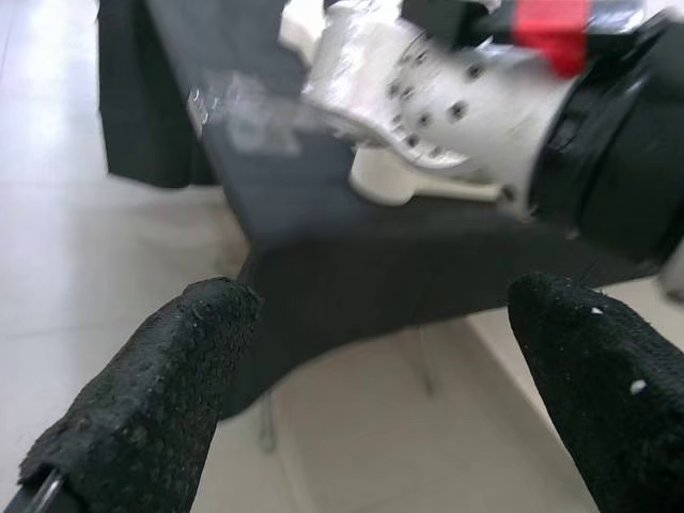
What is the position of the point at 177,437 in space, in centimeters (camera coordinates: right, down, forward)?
(-2.5, 2.7, 6.4)

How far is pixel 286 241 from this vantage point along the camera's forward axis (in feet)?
0.881

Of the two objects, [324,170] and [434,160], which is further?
[324,170]

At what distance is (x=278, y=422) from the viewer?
900 mm

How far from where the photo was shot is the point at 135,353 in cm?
6.5

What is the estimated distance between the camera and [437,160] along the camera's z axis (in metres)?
0.183

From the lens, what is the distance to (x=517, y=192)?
0.506ft

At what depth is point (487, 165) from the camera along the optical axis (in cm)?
16.1

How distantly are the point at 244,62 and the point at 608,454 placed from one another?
45.5 centimetres

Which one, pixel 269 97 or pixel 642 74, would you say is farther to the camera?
pixel 269 97

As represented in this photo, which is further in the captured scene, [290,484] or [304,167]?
[290,484]

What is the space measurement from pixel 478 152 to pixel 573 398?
10.8 centimetres

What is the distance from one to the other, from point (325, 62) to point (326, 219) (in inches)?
4.12

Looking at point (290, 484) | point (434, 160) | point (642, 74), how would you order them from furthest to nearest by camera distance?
point (290, 484) > point (434, 160) > point (642, 74)

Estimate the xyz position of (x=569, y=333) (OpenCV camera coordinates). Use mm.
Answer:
(40, 14, 77)

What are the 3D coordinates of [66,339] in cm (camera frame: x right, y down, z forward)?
(-56.6, 16.8, 87.8)

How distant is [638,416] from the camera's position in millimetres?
61

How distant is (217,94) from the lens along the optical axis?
1.215ft

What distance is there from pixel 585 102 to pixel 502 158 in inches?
1.26

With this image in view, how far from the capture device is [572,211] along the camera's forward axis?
0.137 meters

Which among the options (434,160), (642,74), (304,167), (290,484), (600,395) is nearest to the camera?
(600,395)

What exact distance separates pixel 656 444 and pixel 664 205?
81mm
